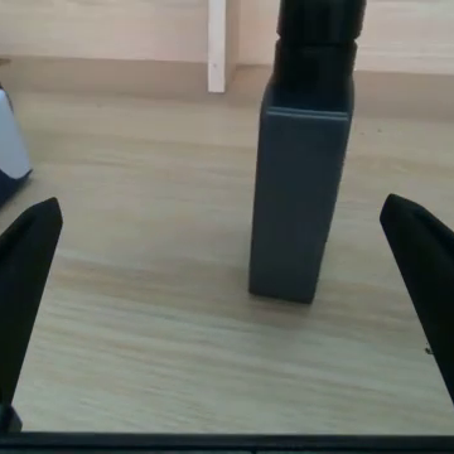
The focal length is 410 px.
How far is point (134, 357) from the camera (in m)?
0.191
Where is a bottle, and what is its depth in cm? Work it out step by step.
Position in the image: (302, 189)
Opposite edges: (258, 140), (344, 153)
Size in pixels = sqrt((344 - 258)^2 + (153 - 140)^2) = 87 px
Real size: about 3.4 cm
Distance = focal length * real size / size in pixels = 410 * 3.4 / 87 = 16.0 cm
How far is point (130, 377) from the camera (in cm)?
18.4
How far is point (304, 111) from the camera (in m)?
0.155
